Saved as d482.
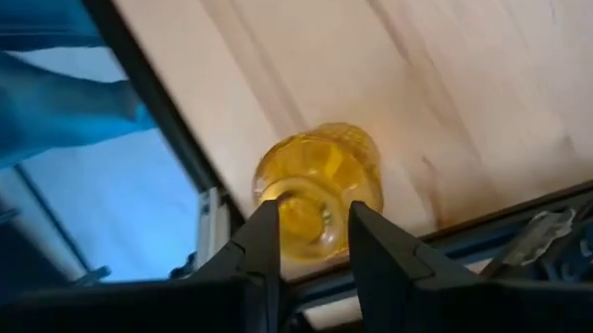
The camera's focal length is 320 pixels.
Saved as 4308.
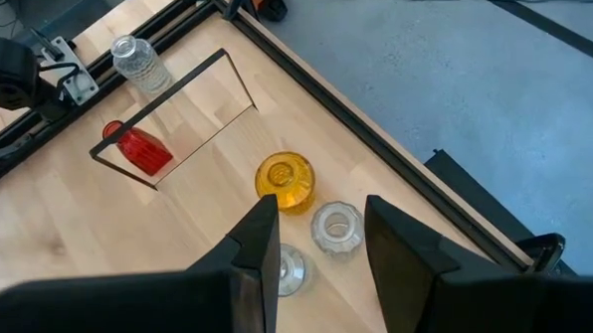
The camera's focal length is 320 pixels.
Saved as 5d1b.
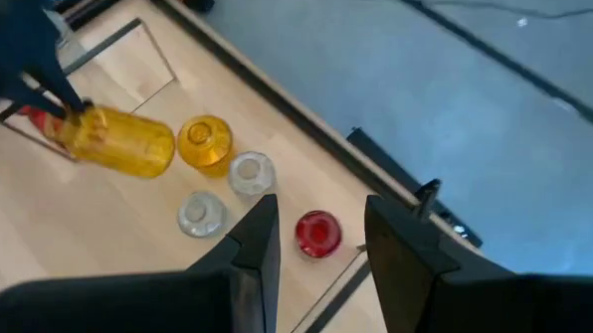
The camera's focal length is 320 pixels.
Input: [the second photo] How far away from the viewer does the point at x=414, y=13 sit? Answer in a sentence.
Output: The point at x=414, y=13 lies at roughly 62.4 inches from the camera.
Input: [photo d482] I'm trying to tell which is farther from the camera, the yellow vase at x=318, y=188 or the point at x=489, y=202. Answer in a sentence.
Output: Of the pair the yellow vase at x=318, y=188 and the point at x=489, y=202, the one farther out is the point at x=489, y=202.
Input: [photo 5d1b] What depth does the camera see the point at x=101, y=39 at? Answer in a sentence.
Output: From where the picture was taken, the point at x=101, y=39 is about 24.1 inches away.
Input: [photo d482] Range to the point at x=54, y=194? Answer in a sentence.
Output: The camera is separated from the point at x=54, y=194 by 66.4 inches.
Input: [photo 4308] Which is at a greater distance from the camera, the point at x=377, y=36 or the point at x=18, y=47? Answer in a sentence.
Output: Comparing the point at x=18, y=47 and the point at x=377, y=36, the more distant object is the point at x=377, y=36.
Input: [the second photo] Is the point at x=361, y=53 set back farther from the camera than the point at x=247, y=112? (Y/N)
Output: Y
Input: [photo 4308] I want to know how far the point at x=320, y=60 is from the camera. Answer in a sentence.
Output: Judging by eye, the point at x=320, y=60 is 62.2 inches from the camera.
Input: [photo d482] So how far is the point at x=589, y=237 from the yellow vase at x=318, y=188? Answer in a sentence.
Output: A string stretched from the point at x=589, y=237 to the yellow vase at x=318, y=188 would measure 7.1 inches.
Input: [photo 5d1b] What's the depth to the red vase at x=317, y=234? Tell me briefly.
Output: The red vase at x=317, y=234 sits 13.3 inches from the camera.
